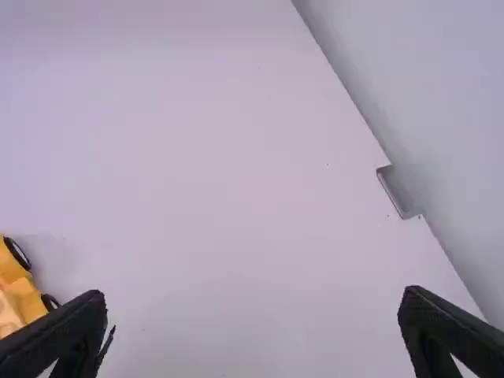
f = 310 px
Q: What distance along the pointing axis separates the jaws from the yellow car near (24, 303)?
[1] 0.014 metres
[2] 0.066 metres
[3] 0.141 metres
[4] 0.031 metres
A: [2] 0.066 metres
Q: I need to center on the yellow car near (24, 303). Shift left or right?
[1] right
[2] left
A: [2] left
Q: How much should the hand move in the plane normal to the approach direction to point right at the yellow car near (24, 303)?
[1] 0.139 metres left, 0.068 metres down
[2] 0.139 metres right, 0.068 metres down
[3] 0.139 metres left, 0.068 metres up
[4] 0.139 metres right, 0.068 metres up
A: [1] 0.139 metres left, 0.068 metres down
